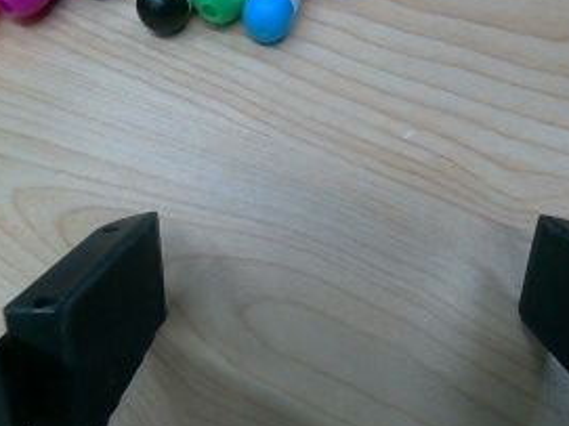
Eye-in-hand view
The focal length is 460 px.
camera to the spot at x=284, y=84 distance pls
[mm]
134 mm
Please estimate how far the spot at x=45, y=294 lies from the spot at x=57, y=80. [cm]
9.7 cm
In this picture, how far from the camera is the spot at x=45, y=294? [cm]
6.2 cm
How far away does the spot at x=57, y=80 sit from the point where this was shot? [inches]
5.4 in
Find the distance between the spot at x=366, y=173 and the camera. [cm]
11.9 cm
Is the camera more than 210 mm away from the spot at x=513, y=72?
no
